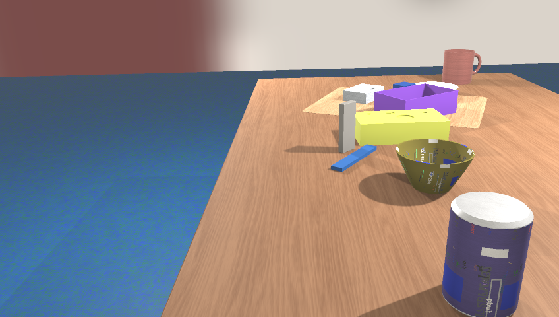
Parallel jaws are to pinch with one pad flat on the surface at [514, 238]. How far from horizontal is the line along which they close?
About 0°.
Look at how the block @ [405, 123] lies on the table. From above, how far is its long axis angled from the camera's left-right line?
About 2°.
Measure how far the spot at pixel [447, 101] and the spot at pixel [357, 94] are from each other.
About 9 inches.
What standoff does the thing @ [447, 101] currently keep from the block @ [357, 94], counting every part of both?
About 3 inches.
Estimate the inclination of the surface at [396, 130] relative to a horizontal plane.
About 90°.
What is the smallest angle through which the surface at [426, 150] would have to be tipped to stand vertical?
About 24°.
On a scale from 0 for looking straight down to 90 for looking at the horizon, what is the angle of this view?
About 69°.
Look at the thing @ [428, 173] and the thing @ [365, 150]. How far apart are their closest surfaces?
About 4 inches.
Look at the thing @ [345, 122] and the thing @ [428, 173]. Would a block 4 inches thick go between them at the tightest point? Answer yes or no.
Yes.
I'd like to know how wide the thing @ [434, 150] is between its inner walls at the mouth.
About 4 inches.
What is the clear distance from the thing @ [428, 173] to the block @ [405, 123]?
About 6 inches.
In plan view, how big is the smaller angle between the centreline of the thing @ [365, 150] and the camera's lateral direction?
About 53°.
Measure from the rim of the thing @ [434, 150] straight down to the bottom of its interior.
About 2 inches.
